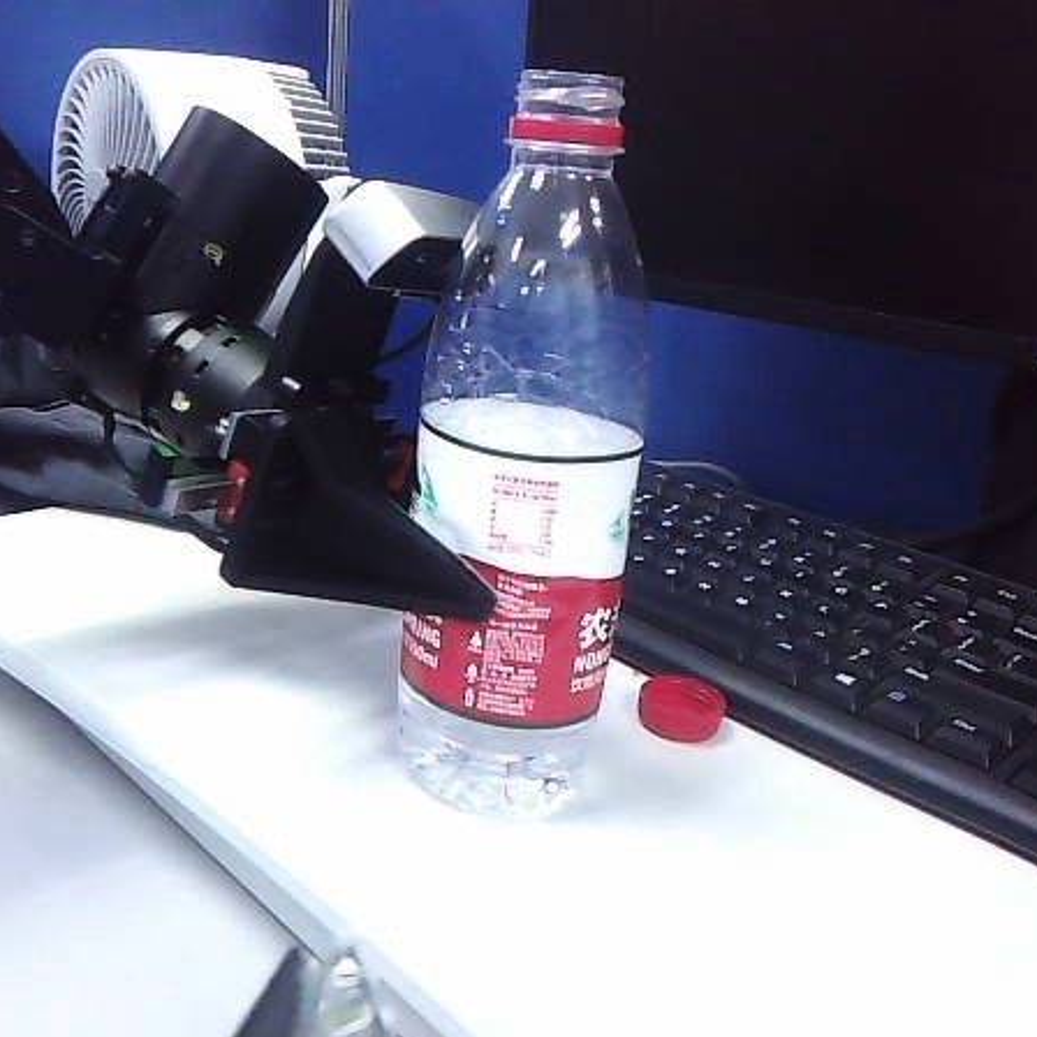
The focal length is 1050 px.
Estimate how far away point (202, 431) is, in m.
0.373
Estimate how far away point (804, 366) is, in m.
0.633
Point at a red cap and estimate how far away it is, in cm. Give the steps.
Location: (681, 709)
Opposite edges: (640, 702), (725, 715)
Size in pixels = √((725 − 640)² + (715 − 702)²) = 86 px
Actual size ≈ 3.2 cm
Distance = focal length × actual size ÷ size in pixels = 1050 × 3.2 ÷ 86 = 39.1 cm
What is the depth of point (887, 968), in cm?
29.7
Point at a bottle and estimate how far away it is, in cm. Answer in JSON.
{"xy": [533, 461], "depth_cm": 29.8}
